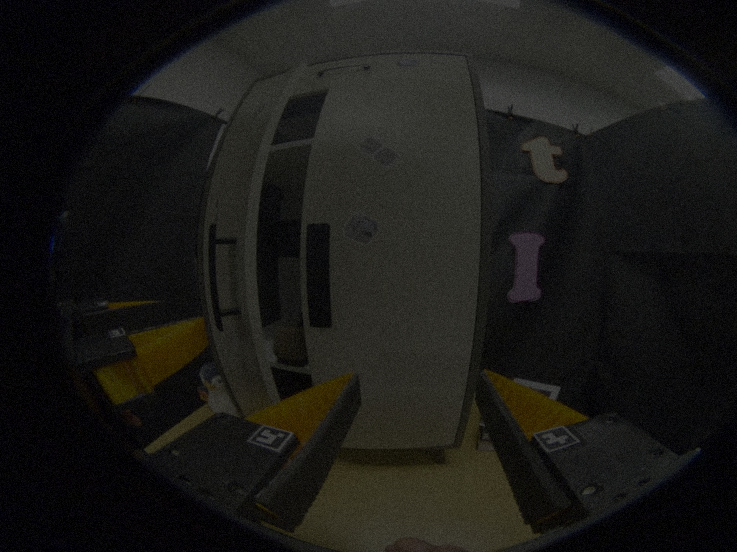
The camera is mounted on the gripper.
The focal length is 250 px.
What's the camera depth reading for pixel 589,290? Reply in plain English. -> Its depth is about 677 millimeters.
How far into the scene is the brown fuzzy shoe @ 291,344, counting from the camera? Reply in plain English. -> The camera is 418 millimeters from the brown fuzzy shoe @ 291,344.
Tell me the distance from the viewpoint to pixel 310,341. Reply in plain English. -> It's 371 millimeters away.
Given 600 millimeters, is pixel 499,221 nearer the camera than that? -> no
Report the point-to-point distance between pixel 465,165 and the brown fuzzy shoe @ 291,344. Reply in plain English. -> Straight line: 441 millimeters.
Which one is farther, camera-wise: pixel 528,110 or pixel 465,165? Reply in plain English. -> pixel 528,110
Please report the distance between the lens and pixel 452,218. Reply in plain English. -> Maybe 318 millimeters.
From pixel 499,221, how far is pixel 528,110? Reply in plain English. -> Roughly 669 millimeters.
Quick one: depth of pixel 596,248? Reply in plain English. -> 642 millimeters, roughly.
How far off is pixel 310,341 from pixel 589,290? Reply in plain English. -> approx 1011 millimeters
